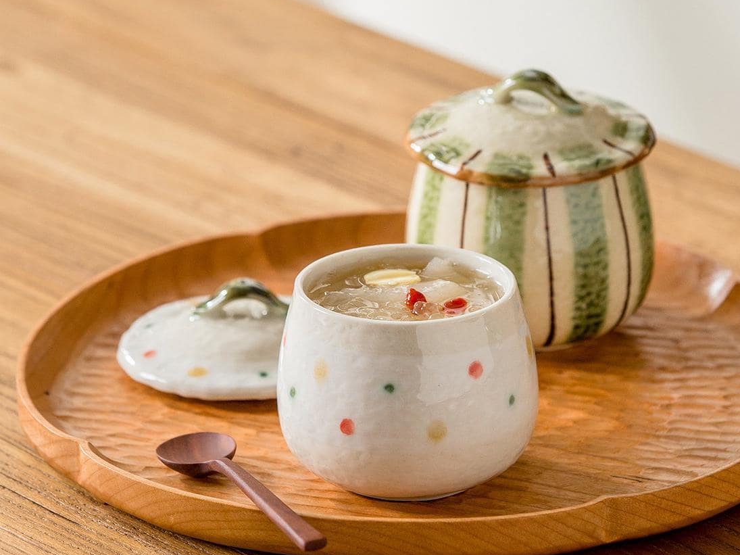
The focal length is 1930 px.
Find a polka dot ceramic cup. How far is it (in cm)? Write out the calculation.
Position in the image: (405, 384)
Opposite edges: (280, 382), (536, 390)
Span in pixels = √((536 − 280)² + (390 − 382)²) = 256 px
Real span ≈ 7.8 cm
Depth = focal length × real span / span in pixels = 1930 × 7.8 / 256 = 58.8 cm
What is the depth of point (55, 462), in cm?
62.6
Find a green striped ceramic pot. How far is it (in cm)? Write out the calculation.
Position in the image: (541, 198)
Opposite edges: (451, 97), (637, 307)
Span in pixels = √((637 − 451)² + (307 − 97)²) = 281 px
Real span ≈ 10.0 cm
Depth = focal length × real span / span in pixels = 1930 × 10.0 / 281 = 68.7 cm
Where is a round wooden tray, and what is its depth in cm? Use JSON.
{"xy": [576, 466], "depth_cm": 63.0}
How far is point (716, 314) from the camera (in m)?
0.748
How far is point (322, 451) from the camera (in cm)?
59.2
